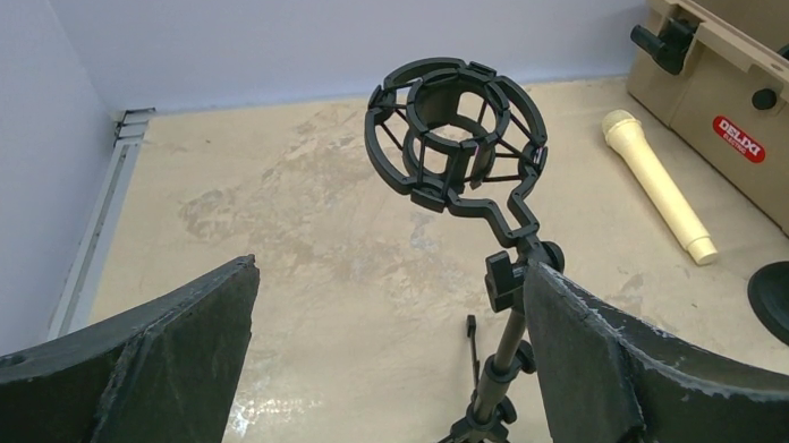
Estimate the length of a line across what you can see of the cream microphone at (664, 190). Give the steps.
Real size ≈ 23.1 cm
Edge pixels: (608, 113), (715, 259)
Size in the image = sqrt((715 - 608)^2 + (259 - 113)^2) = 181 px
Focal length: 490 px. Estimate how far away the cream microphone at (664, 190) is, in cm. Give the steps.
Depth = focal length * real size / size in the image = 490 * 23.1 / 181 = 62.5 cm
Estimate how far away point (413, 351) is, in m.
0.464
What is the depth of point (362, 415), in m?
0.422
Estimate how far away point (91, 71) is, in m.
0.666
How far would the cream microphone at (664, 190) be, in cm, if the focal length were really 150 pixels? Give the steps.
Depth = focal length * real size / size in the image = 150 * 23.1 / 181 = 19.1 cm
